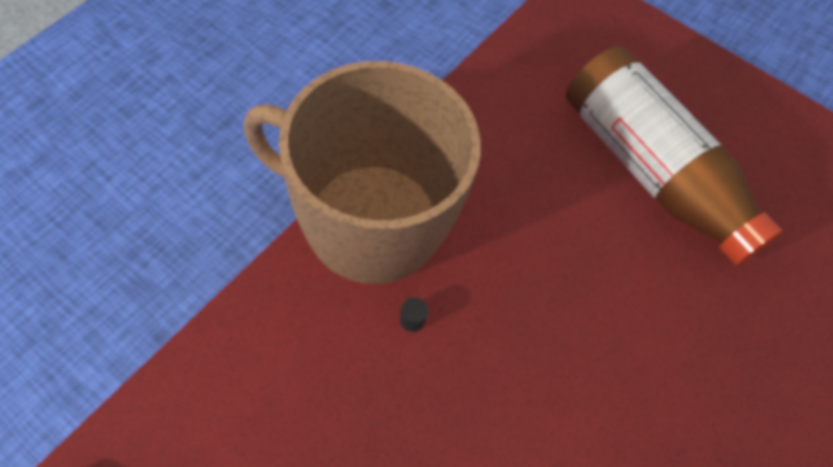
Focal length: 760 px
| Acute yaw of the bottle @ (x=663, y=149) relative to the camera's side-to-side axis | 57° |
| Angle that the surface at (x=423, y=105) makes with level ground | 87° |
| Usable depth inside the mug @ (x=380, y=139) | 82 mm |
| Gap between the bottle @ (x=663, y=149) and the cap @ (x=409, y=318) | 149 mm |
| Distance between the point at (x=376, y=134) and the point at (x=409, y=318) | 108 mm |
